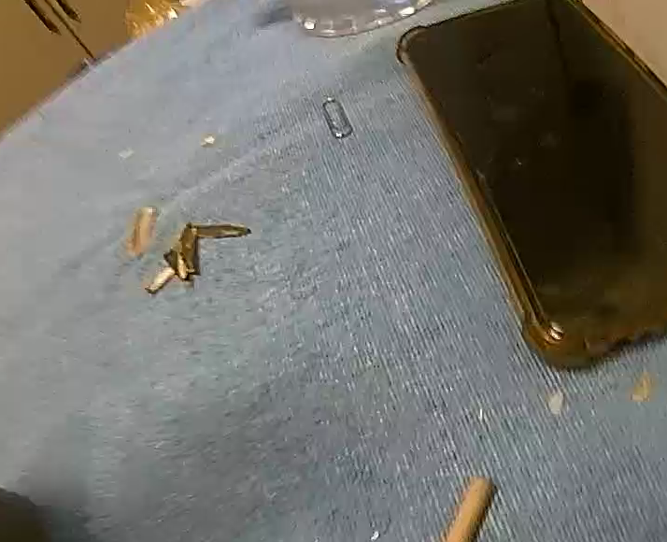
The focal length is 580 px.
Q1. What's the camera's distance to point (128, 179)?
A1. 0.261 m

Q2. If I'm looking through this camera, how far away is point (503, 514)?
A2. 0.120 m

Q3. Is point (641, 88) in front of point (457, 409), as seen from the camera? Reply YES or NO.
A3. NO

Q4. Order point (173, 11) and point (43, 145) by distance to the camera: which is closest?
A4. Point (43, 145)

